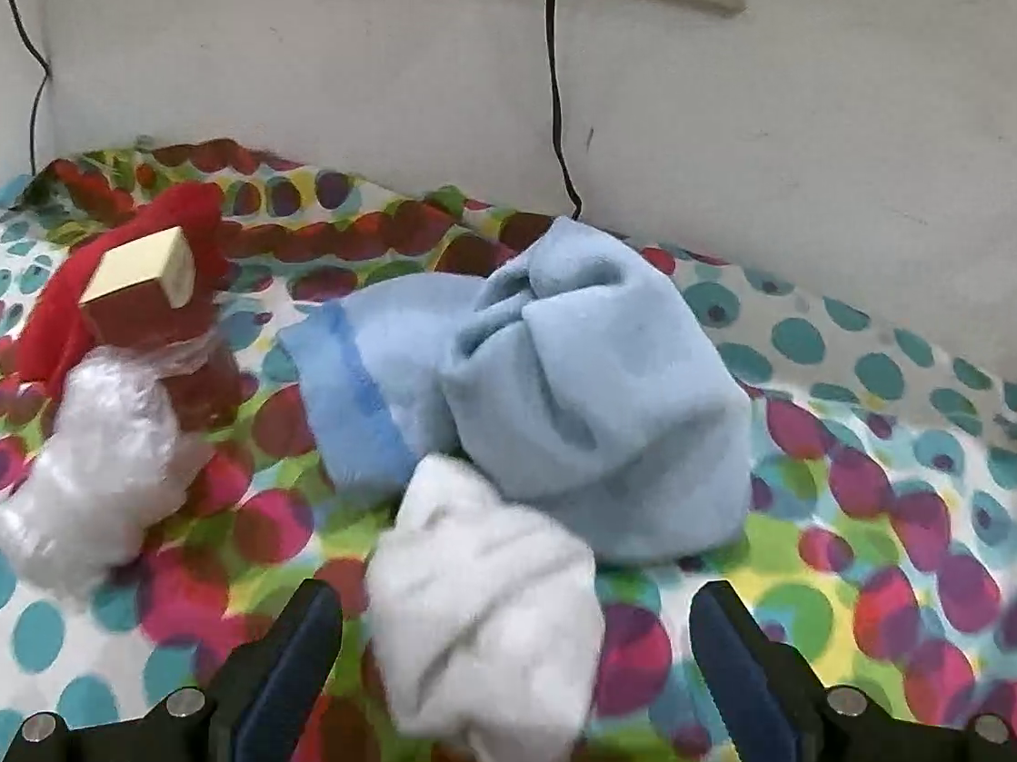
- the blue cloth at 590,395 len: 3.2 inches
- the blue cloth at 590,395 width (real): 2.2 inches
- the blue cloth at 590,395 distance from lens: 3.9 inches
